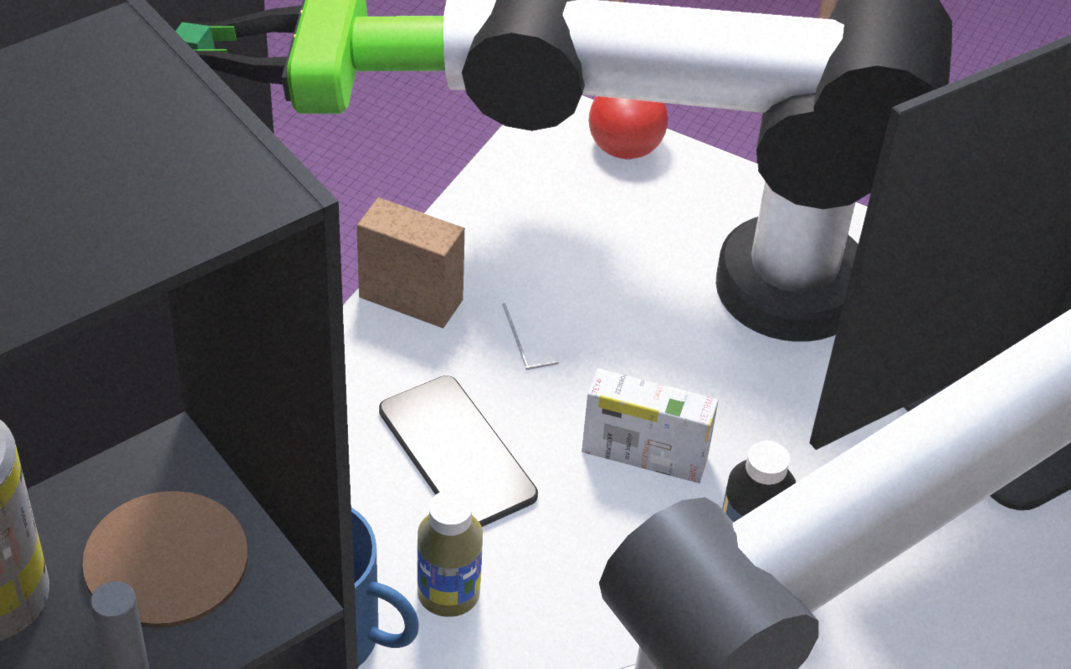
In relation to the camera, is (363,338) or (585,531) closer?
(585,531)

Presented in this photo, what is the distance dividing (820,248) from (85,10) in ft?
2.24

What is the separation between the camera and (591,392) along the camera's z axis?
4.613 ft

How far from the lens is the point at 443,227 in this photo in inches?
59.06

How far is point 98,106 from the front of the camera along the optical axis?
2.650 feet

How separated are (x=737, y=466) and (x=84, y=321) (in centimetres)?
71.5

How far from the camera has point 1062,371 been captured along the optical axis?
1013mm

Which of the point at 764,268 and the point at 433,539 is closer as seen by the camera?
the point at 433,539

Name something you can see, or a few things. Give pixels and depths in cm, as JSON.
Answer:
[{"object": "phone", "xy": [458, 448], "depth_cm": 144.4}]

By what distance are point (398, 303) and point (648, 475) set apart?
0.26 meters

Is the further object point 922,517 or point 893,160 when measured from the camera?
point 893,160

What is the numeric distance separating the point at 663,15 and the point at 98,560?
0.67 m

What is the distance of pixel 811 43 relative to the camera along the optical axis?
1.39 meters

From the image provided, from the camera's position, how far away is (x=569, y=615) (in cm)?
135.3

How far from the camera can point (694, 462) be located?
142.5 cm

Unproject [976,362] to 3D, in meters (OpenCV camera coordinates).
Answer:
(0.335, 0.021, 1.400)

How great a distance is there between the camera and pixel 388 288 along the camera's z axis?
153.6 centimetres

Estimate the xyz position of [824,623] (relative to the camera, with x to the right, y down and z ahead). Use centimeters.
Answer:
(21.3, 21.3, 135.8)
